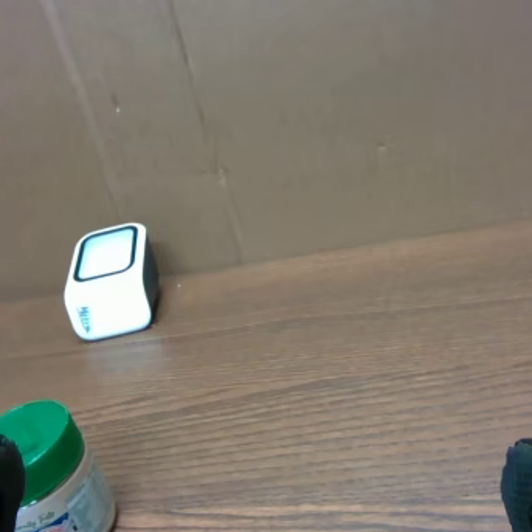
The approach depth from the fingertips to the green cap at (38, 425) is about 158 mm.
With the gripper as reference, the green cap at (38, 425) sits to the left.
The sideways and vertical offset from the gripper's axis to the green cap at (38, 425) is 134 mm left and 130 mm down.
